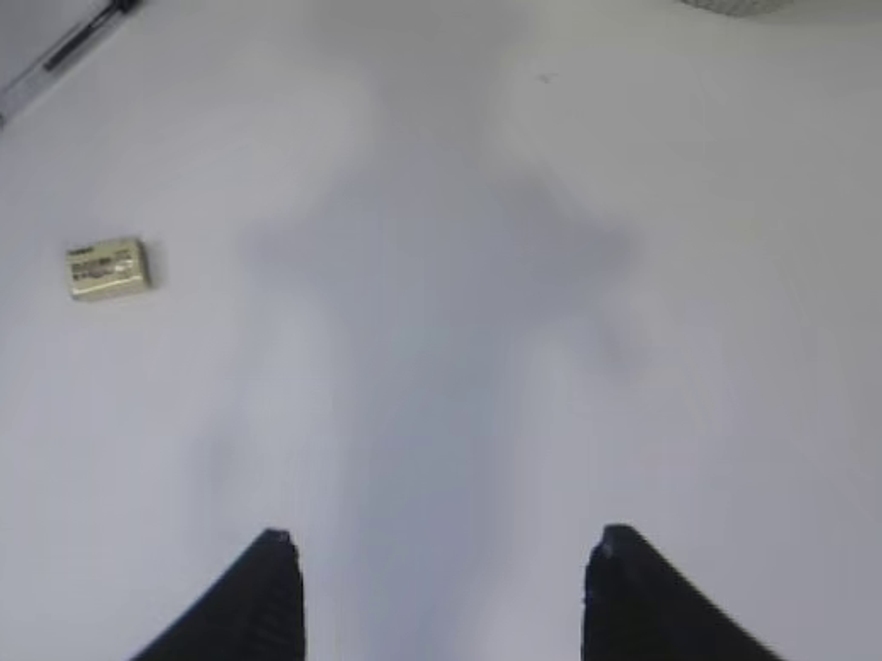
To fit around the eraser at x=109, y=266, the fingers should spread 3.5cm.
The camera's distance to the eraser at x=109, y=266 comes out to 36.9cm.
